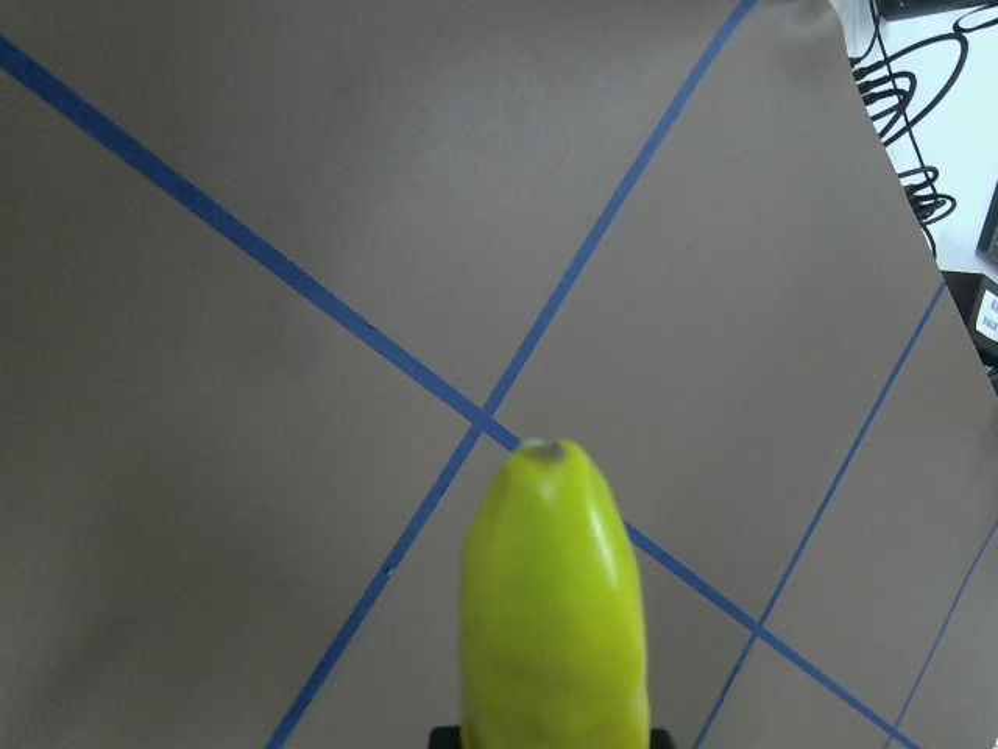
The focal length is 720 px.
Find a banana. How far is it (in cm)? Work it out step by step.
Pixel: (552, 612)
Opposite edges: (462, 594), (640, 594)
Apparent size = 640 - 462 = 178 px
True size: about 3.8 cm
Depth = focal length * true size / apparent size = 720 * 3.8 / 178 = 15.4 cm
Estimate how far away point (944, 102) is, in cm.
86.4
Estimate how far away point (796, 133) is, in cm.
55.2
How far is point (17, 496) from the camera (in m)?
0.308
